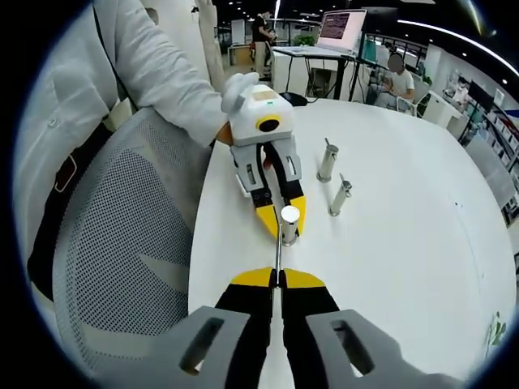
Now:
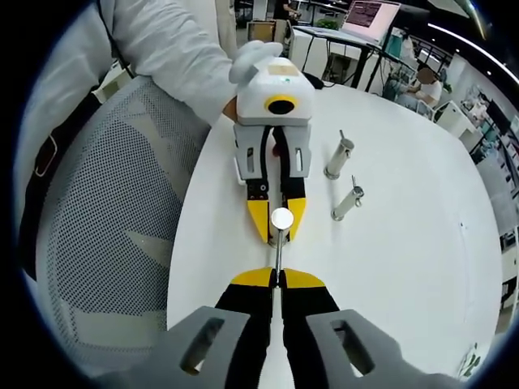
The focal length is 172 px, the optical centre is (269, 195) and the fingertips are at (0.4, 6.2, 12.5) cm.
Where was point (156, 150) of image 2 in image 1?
[163, 177]
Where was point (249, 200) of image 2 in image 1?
[257, 208]
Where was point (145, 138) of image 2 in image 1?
[153, 166]
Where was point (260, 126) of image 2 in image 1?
[253, 144]
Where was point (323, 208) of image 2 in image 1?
[320, 208]
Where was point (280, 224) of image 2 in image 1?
[290, 218]
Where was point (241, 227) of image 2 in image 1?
[251, 236]
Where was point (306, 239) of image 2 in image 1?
[309, 237]
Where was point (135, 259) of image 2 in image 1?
[150, 282]
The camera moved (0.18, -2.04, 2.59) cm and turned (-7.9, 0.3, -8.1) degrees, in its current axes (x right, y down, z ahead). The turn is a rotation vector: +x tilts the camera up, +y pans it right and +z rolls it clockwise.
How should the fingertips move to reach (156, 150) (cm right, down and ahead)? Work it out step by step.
Same point in image 1: (163, 177)
Lens distortion: too large to triangulate
Depth by eye: about 20.7 cm
Right of the camera: about -16.7 cm
Down from the camera: about -6.7 cm
From the fingertips = (right, down, depth) - fingertips = (-16.7, -6.7, 20.7) - (0.4, 6.2, 12.5) = (-17.1, -12.9, 8.2) cm
Would closing now pinch that exact spot? no
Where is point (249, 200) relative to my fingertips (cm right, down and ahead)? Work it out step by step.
Same point in image 1: (257, 208)
Lens distortion: small
Corrected for the turn = (257, 208) rotated by (7.9, -0.3, 8.1) degrees = (256, 182)
Shift in y = 182 - 200 = -18 px
Pixels from centre = 182 - 195 = -13 px
Depth = (focal length * move down - pixels from centre * move ahead) / shift = (172 * (-2.04) - (-13) * 2.59) / (-18) = (-350.88 - (-33.67)) / (-18) = -317.21 / (-18) = 17.6 cm
Right of the camera = (x - centre x) * depth / focal length = (249 - 269) * 17.6 / 172 = -2.0 cm
Down from the camera = (y - centre y) * depth / focal length = (200 - 195) * 17.6 / 172 = 0.5 cm
From the fingertips = (right, down, depth) - fingertips = (-2.0, 0.5, 17.6) - (0.4, 6.2, 12.5) = (-2.4, -5.7, 5.1) cm
Would closing now pinch that exact spot? no
